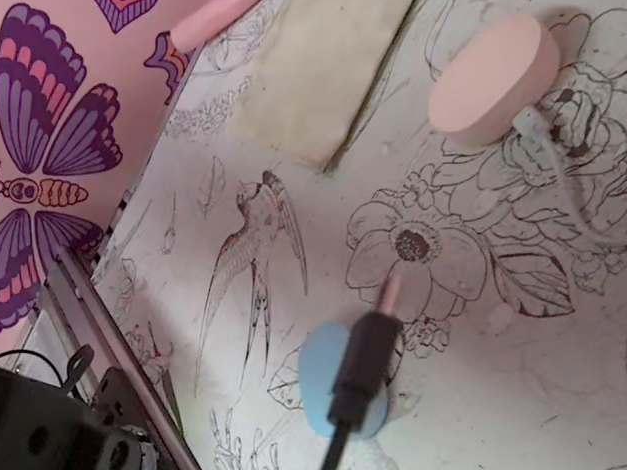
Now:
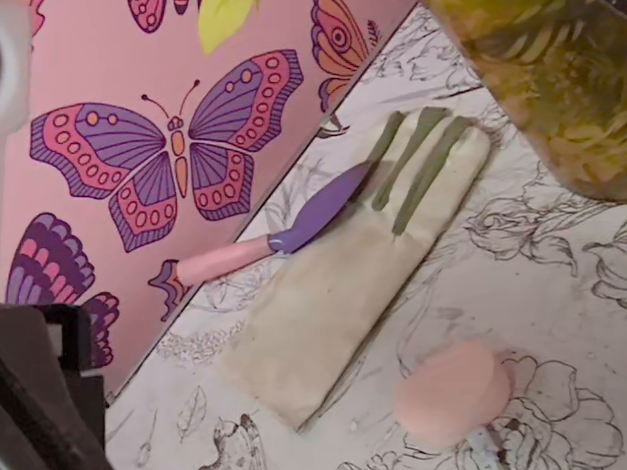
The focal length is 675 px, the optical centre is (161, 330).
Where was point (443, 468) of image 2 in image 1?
[488, 166]
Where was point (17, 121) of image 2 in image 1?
moved
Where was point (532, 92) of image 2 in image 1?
out of view
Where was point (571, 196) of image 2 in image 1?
out of view
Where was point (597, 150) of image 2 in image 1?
out of view
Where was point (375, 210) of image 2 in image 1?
out of view
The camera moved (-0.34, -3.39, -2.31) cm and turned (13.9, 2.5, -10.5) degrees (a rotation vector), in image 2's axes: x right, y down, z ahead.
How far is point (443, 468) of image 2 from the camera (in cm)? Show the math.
Same point in image 1: (488, 166)
Lens distortion: small, but non-square pixels can throw off triangulation
Estimated depth ≈ 36.8 cm
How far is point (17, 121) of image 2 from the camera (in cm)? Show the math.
Same point in image 1: it moved, so can't triangulate
Estimated depth ≈ 16.1 cm
